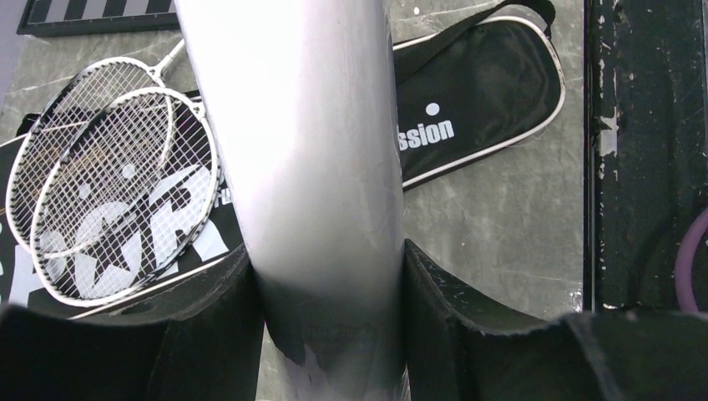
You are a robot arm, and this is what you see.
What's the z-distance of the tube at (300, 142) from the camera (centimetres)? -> 8.9 centimetres.
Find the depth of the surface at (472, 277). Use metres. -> I'd say 0.268 metres.
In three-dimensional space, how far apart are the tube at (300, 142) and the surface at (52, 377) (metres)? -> Approximately 0.063 metres.
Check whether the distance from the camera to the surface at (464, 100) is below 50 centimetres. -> yep
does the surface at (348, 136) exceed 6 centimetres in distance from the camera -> yep
